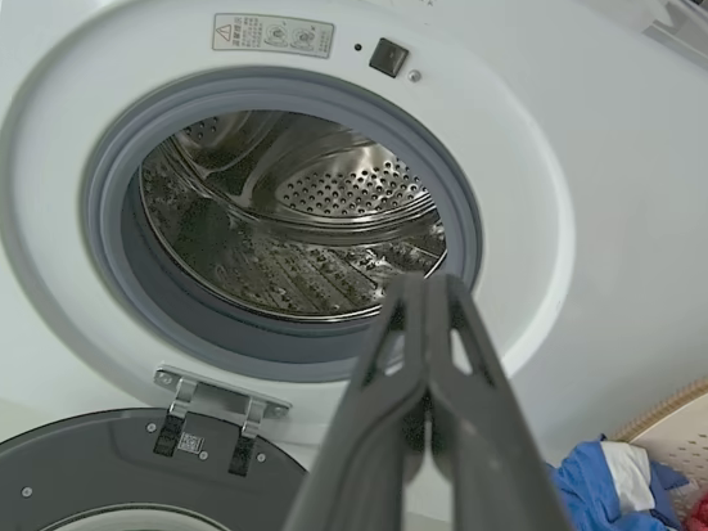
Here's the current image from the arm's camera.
Which object lies further away from the lens, the spot at (144,257) or the spot at (675,188)?
(A) the spot at (675,188)
(B) the spot at (144,257)
=> (B)
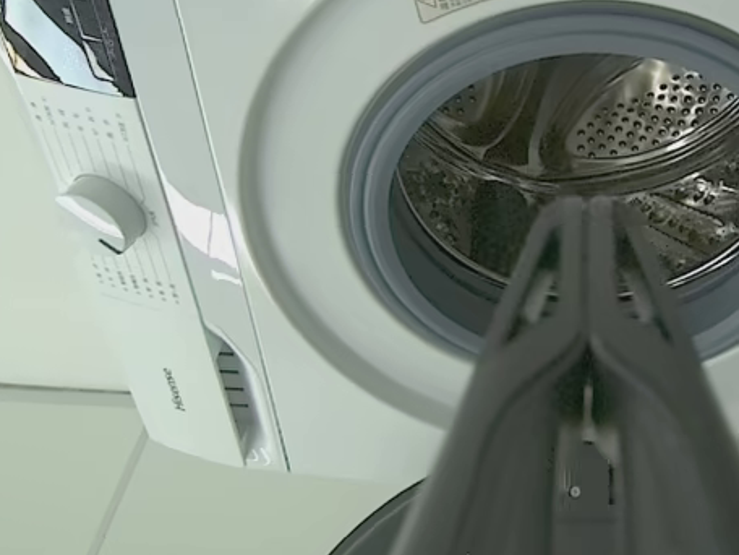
Which object lies further away from the lens, the spot at (294,239) or the spot at (370,64)?
(A) the spot at (294,239)
(B) the spot at (370,64)
=> (A)
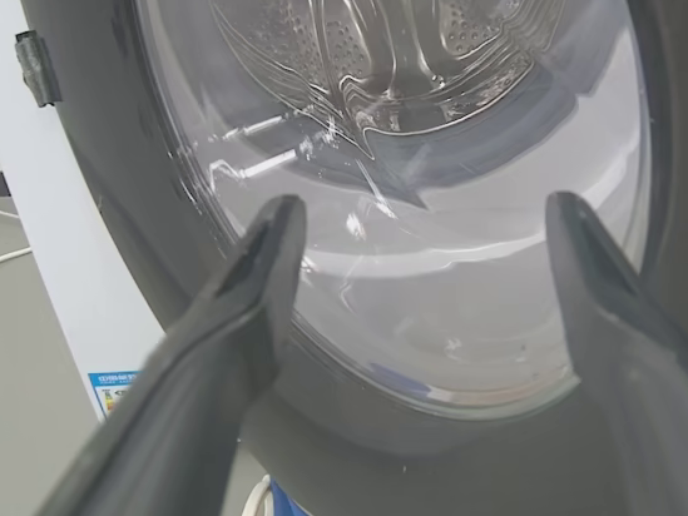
Which object lies further away from the lens, the spot at (93,312) or the spot at (1,321)?
(A) the spot at (1,321)
(B) the spot at (93,312)
=> (A)
